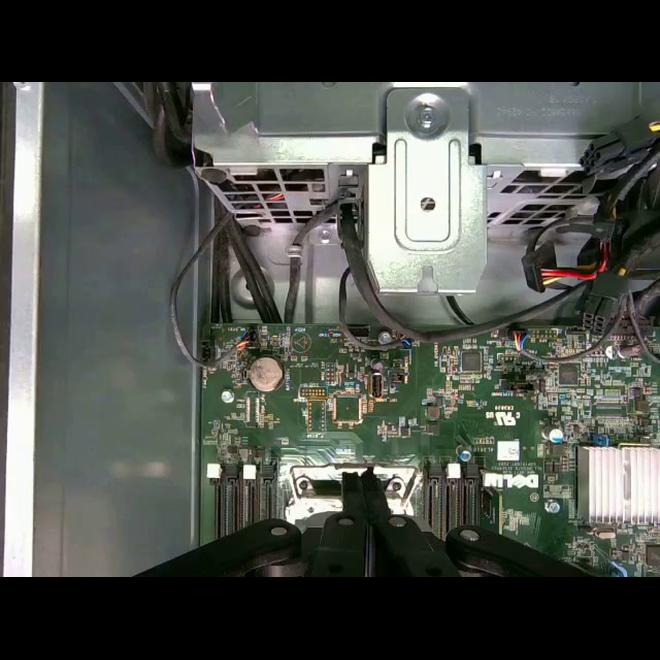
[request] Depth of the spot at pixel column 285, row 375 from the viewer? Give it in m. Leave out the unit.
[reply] 0.246
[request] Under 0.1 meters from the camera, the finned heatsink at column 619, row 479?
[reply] No
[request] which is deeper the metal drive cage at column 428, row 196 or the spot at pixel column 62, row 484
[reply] metal drive cage at column 428, row 196
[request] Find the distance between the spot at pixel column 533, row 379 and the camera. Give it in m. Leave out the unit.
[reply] 0.243
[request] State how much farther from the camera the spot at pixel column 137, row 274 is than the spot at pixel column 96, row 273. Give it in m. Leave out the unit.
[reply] 0.033
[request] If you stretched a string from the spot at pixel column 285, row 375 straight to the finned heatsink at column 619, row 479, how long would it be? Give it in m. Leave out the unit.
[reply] 0.202
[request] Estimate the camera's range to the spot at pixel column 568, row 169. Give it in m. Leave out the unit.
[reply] 0.170
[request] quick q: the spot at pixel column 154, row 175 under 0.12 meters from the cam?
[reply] No
